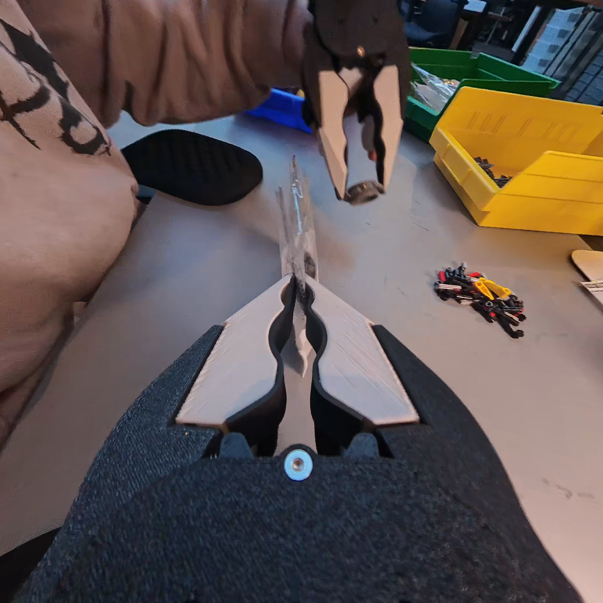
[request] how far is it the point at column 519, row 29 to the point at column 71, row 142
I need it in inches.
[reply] 286.5
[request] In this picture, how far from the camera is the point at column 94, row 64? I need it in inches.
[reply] 10.3
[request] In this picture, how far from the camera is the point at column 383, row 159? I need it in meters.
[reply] 0.248
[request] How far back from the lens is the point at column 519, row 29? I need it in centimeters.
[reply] 433.4
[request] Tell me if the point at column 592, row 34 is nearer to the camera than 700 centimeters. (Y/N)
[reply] Y
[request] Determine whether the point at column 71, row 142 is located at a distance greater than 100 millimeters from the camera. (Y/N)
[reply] Y
